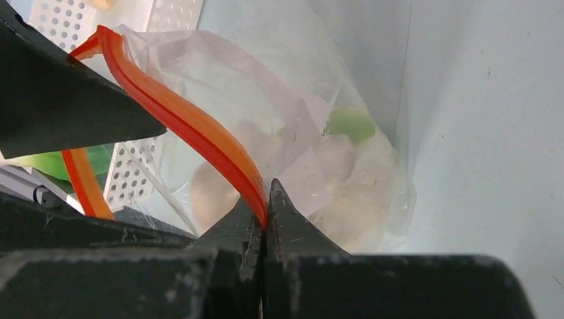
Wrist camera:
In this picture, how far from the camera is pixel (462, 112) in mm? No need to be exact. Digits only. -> 315
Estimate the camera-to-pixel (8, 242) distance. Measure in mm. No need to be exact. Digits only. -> 82
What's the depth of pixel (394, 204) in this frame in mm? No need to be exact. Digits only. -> 345
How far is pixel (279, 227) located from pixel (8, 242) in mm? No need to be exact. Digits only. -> 62
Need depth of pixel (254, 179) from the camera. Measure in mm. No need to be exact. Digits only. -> 113
